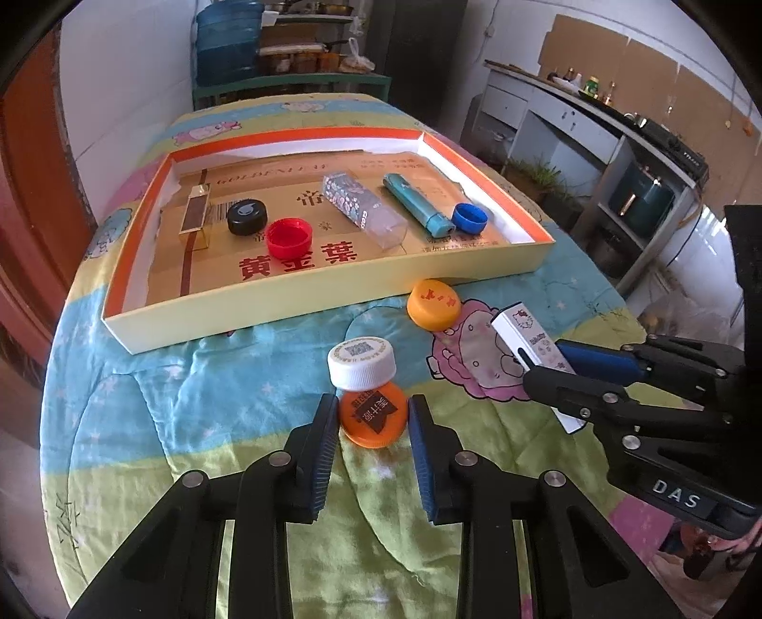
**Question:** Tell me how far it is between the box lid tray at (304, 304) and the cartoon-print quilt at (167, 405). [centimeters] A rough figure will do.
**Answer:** 9

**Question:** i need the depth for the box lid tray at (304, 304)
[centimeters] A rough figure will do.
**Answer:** 15

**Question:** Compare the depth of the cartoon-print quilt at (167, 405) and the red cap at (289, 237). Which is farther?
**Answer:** red cap

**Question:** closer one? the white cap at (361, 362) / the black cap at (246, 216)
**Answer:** white cap

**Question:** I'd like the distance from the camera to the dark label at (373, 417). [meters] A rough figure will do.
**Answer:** 0.12

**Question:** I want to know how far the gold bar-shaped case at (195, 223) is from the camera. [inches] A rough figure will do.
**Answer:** 6

